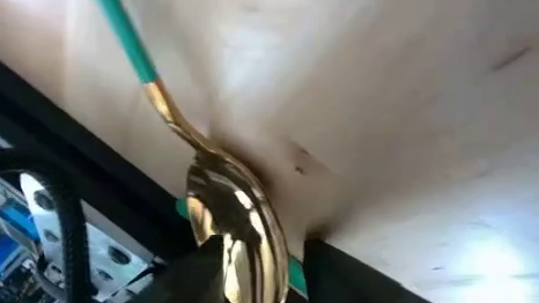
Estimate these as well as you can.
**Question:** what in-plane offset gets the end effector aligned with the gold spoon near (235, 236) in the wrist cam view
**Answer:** left: 0.9 cm; up: 0.9 cm

